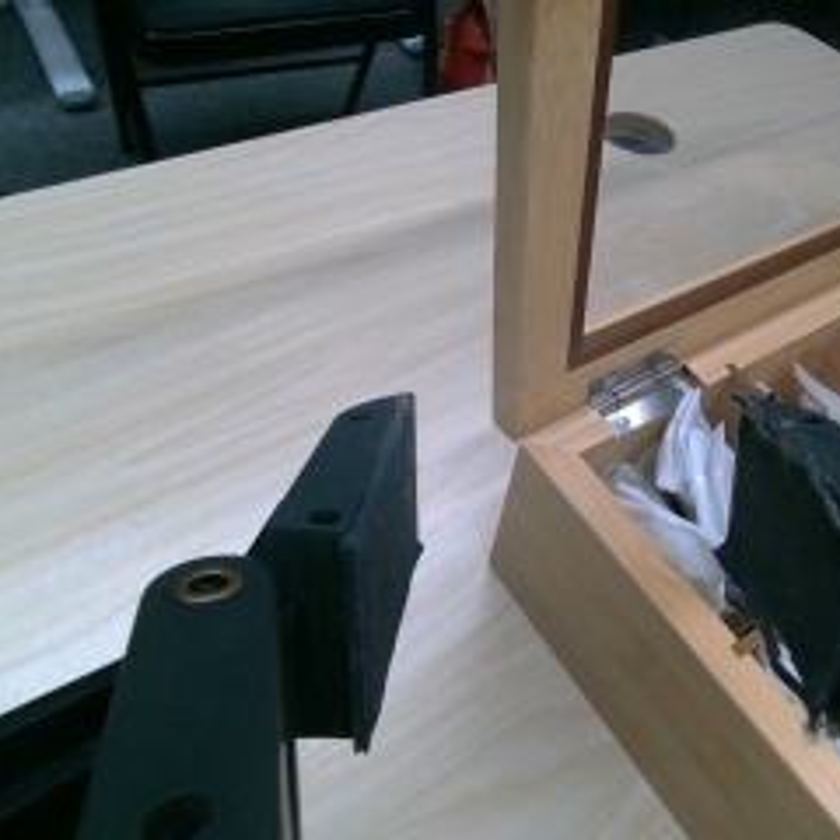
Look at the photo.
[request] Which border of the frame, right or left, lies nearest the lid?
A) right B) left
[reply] A)
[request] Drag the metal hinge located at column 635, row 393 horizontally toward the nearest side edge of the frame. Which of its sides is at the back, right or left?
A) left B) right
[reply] A)
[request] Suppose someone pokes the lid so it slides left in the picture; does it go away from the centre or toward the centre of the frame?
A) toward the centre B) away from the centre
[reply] A)
